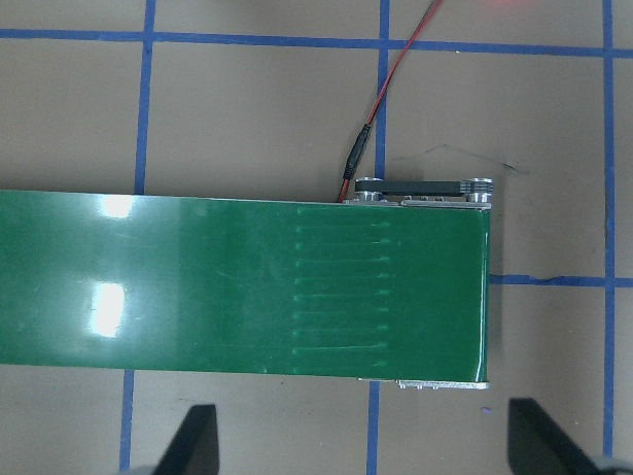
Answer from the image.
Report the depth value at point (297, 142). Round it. 48 centimeters
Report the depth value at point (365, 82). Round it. 48 centimeters
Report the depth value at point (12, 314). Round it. 41 centimeters
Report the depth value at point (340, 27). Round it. 48 centimeters
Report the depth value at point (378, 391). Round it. 48 centimeters
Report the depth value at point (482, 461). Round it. 47 centimeters
